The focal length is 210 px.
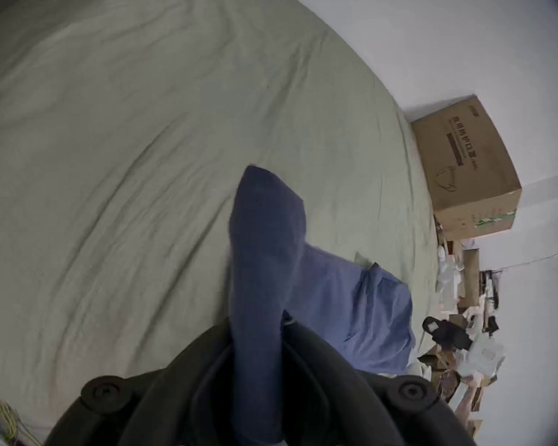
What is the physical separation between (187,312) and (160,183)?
109 millimetres

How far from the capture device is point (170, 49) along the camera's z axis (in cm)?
18.6

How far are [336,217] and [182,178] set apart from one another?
17.8 cm

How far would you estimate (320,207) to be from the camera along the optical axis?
237mm

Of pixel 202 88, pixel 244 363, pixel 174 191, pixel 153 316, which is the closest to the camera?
pixel 244 363

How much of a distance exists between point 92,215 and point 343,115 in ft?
1.197

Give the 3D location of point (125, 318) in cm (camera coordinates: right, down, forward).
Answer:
(-11.5, 7.4, 12.2)

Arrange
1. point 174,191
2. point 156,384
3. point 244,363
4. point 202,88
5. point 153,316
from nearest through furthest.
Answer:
1. point 156,384
2. point 244,363
3. point 153,316
4. point 174,191
5. point 202,88

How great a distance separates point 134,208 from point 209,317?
0.352 feet

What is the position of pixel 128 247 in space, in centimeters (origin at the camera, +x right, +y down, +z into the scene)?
(-11.5, 2.0, 13.5)

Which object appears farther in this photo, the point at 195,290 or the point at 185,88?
the point at 185,88

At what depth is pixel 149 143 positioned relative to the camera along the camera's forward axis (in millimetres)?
158

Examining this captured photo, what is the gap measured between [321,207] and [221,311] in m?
0.152

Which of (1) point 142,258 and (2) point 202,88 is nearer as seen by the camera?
(1) point 142,258

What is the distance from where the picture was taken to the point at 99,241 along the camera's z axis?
12.4cm

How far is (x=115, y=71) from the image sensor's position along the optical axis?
0.481ft

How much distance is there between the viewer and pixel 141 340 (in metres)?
0.124

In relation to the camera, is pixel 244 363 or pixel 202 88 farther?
pixel 202 88

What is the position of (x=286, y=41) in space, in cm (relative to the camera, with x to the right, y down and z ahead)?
(2.4, -34.7, 31.0)

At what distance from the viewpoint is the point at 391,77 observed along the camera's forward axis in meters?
0.715

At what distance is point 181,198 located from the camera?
0.538 feet

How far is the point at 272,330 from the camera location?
0.084 metres

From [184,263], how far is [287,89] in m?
0.264
